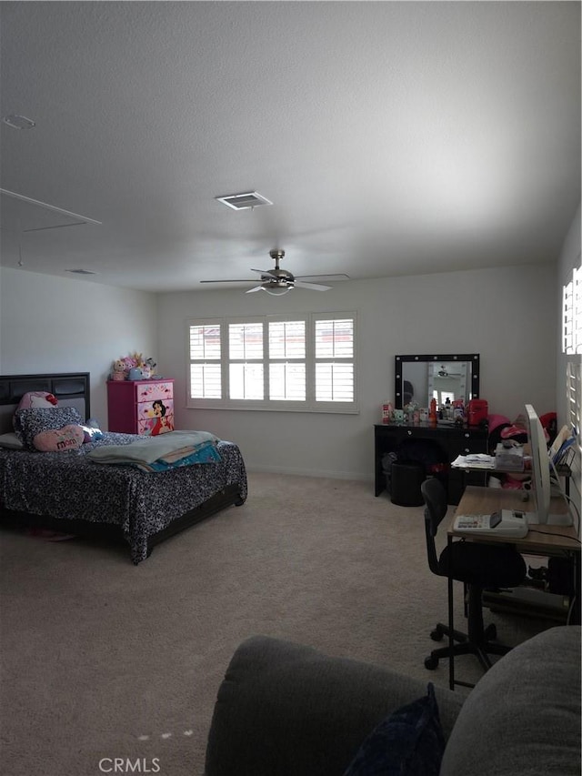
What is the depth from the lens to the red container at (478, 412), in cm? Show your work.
Opposite edges: (477, 398), (477, 426)
Real span parallel to the image plane: about 29.6 cm
Apparent span = 426 - 398 = 28 px
Focal length: about 500 px
Distance = focal length * real span / apparent span = 500 * 29.6 / 28 = 528.6 cm
